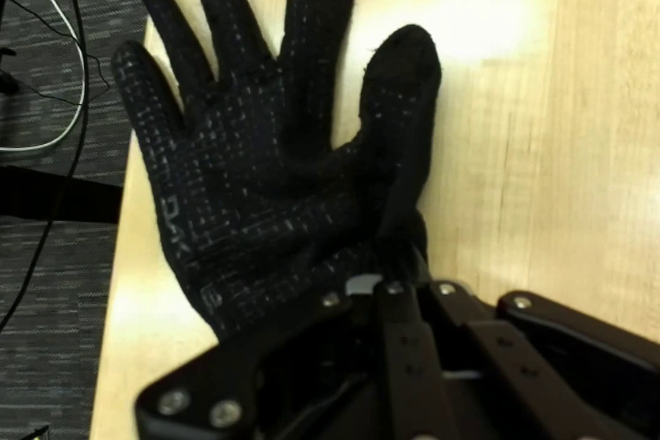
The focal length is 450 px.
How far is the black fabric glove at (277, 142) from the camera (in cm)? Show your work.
Physical size: about 12.6 cm
Endpoints: (149, 178), (436, 98)
Size in pixels = sqrt((436 - 149)^2 + (178 - 98)^2) = 298 px
Depth = focal length * physical size / size in pixels = 450 * 12.6 / 298 = 19.0 cm
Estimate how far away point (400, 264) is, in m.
0.14
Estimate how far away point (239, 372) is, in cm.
9.1
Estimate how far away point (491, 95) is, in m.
0.18
